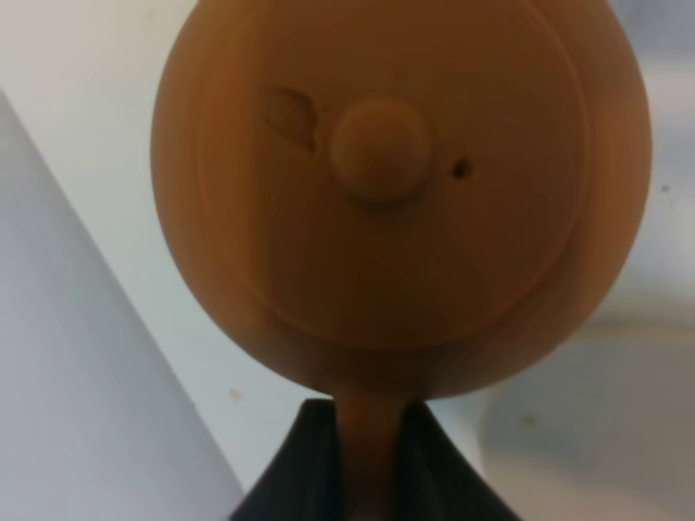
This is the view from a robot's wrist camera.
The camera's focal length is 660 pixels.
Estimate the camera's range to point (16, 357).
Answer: It's roughly 34cm from the lens.
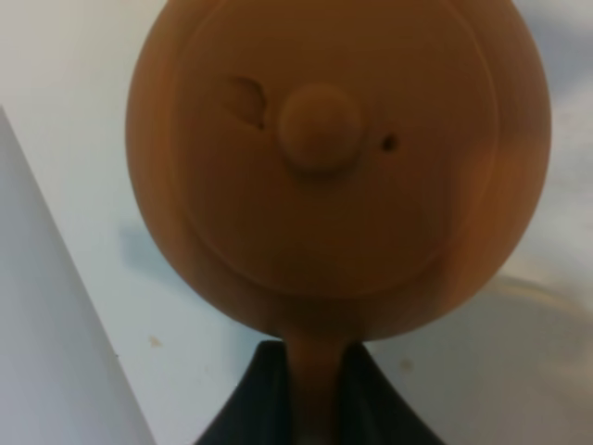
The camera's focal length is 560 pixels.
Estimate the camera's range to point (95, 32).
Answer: It's roughly 25cm from the lens.
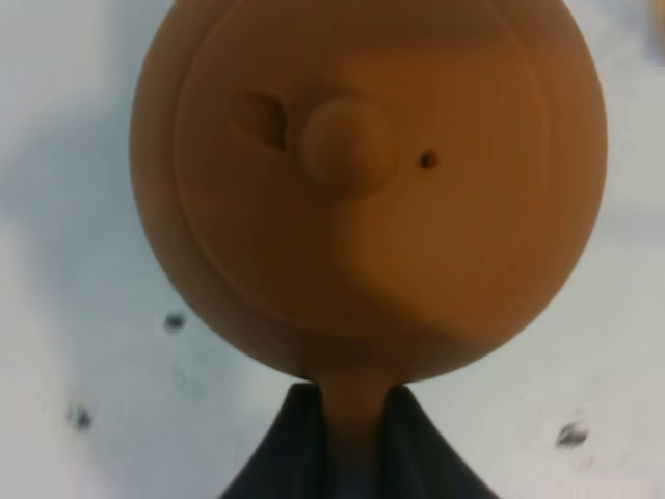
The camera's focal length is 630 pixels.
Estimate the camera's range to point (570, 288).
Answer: It's roughly 24cm from the lens.
